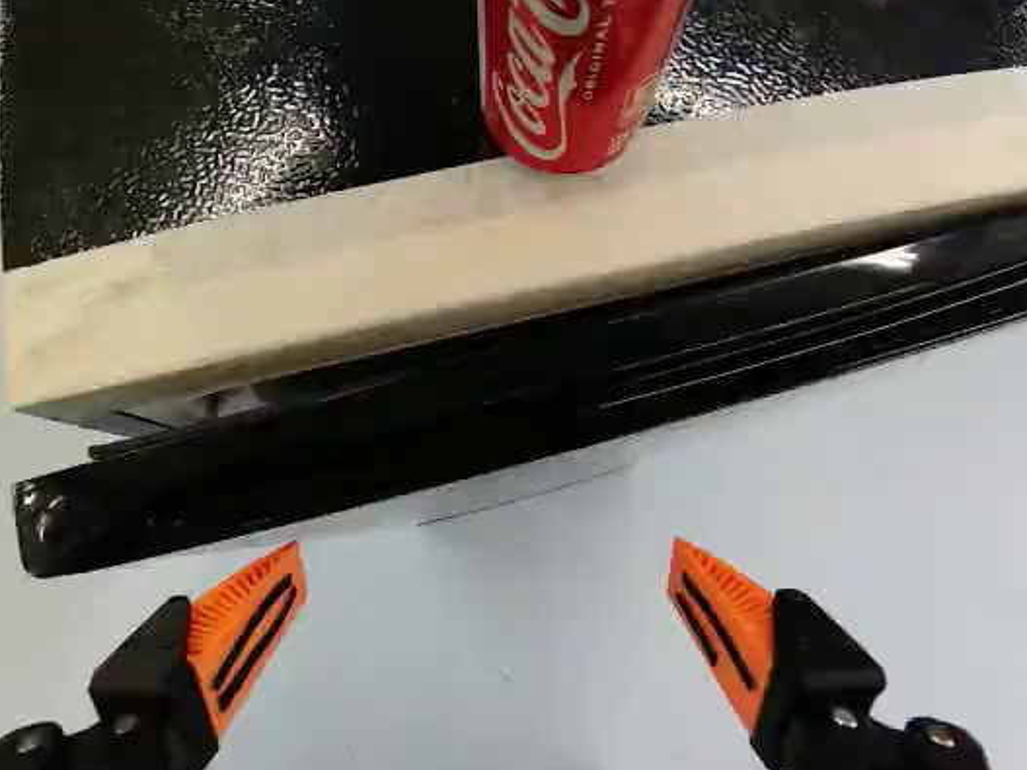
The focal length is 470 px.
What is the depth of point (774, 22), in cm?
16.9
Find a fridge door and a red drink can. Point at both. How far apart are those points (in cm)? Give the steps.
Fridge door: at (427, 437), depth ≈ 15.0 cm
Red drink can: at (566, 63), depth ≈ 11.7 cm
Offset in the image plane ≈ 10.3 cm
Depth offset = 15.0 − 11.7 = 3.3 cm
Distance = √(offset in the image plane² + depth offset²) = √(10.3² + 3.3²) = 10.8 cm
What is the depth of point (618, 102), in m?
0.130
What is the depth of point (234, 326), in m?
0.149
